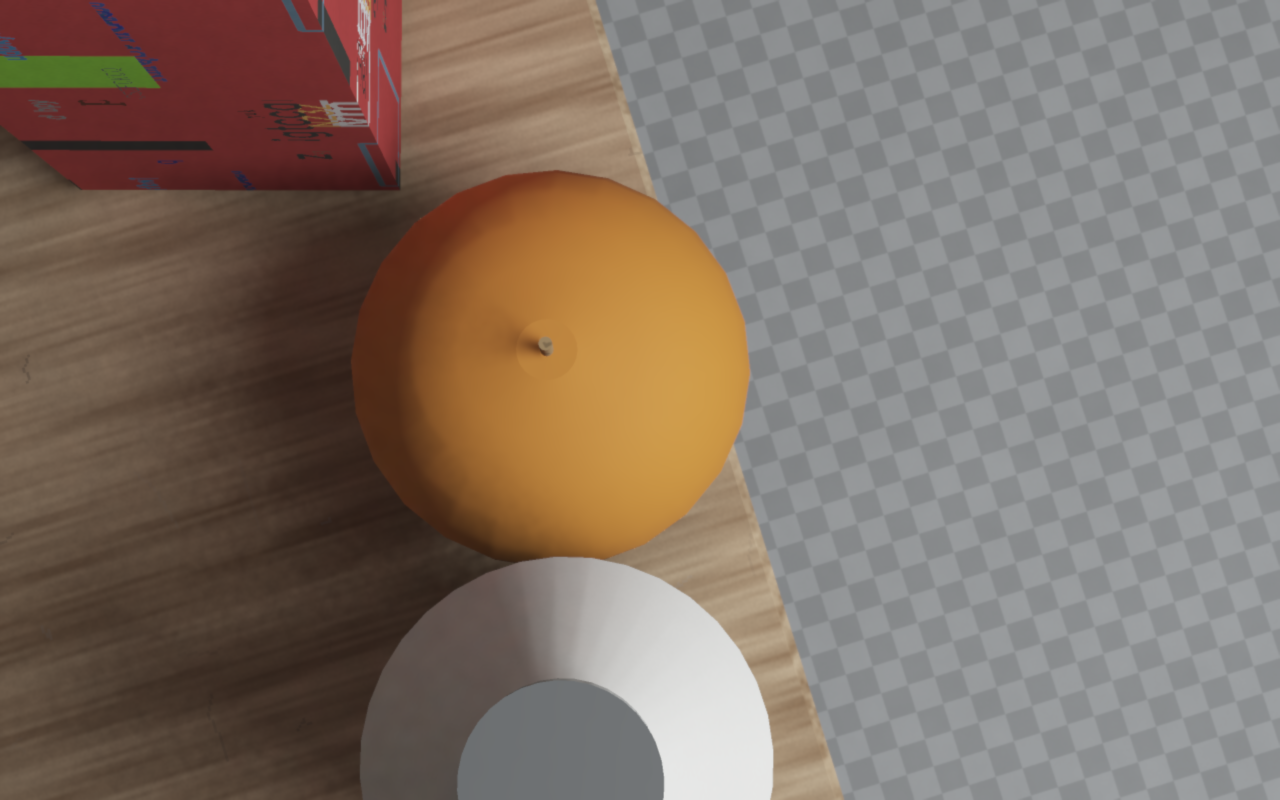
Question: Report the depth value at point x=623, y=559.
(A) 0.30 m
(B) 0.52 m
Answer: B

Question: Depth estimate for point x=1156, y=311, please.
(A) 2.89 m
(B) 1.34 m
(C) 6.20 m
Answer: B

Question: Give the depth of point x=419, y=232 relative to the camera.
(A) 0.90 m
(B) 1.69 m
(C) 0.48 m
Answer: C

